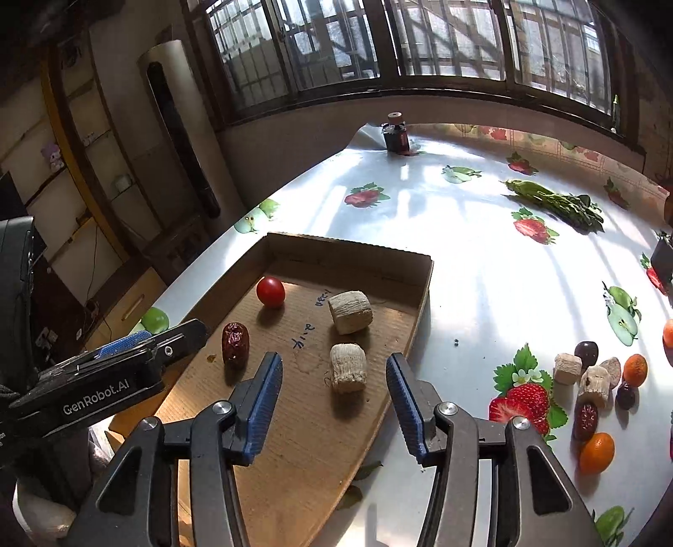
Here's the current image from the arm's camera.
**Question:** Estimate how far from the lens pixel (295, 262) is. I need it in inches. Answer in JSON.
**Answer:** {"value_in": 12.0}

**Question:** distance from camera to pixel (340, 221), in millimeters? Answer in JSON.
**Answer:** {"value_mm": 363}

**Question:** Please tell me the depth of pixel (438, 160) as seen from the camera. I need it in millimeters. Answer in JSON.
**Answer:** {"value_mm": 468}

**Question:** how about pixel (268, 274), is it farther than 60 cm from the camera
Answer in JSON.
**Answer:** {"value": false}

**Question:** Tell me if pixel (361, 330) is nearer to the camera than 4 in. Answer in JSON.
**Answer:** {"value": false}

